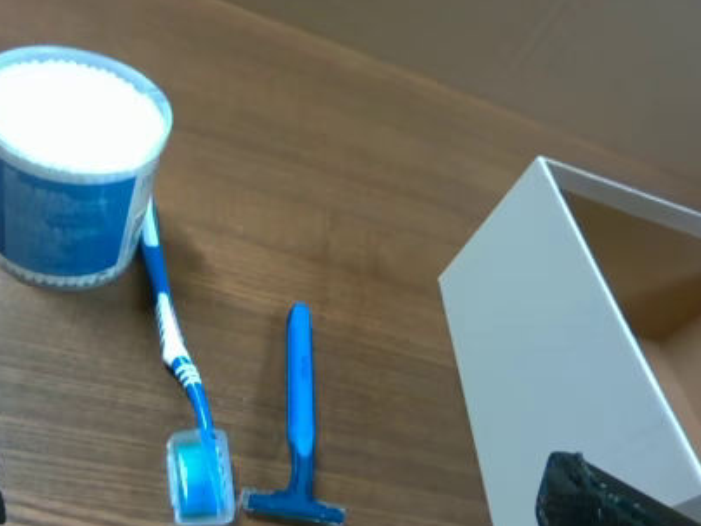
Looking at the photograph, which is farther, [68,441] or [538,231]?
[538,231]

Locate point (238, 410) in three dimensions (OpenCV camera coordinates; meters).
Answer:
(-0.051, 0.067, 0.251)

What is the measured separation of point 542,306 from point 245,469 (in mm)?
153

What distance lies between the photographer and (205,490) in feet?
0.695

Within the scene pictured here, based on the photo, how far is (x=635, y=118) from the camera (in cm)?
66.8

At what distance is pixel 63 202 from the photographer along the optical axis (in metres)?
0.212

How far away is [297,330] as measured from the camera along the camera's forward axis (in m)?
0.287

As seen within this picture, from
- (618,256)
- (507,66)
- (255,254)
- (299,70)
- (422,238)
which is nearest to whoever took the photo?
(255,254)

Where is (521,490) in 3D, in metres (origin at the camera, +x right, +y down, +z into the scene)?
(0.073, 0.099, 0.253)

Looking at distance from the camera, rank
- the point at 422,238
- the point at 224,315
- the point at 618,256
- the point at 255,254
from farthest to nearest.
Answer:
the point at 422,238
the point at 618,256
the point at 255,254
the point at 224,315

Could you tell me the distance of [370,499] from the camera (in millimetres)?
250

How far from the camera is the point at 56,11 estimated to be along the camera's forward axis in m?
0.415

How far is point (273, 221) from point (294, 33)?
287mm

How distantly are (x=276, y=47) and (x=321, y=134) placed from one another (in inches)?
5.16

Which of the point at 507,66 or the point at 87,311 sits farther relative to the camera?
the point at 507,66

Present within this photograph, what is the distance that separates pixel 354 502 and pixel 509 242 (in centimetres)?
15.4

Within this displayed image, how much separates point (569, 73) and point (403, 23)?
18.6cm

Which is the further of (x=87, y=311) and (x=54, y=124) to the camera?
(x=87, y=311)

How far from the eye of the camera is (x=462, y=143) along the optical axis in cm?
53.9

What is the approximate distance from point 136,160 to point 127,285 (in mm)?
77

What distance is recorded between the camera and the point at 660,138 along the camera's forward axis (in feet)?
2.259

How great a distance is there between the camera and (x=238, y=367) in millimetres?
267

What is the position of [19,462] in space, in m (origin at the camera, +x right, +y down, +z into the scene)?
(-0.124, 0.075, 0.194)
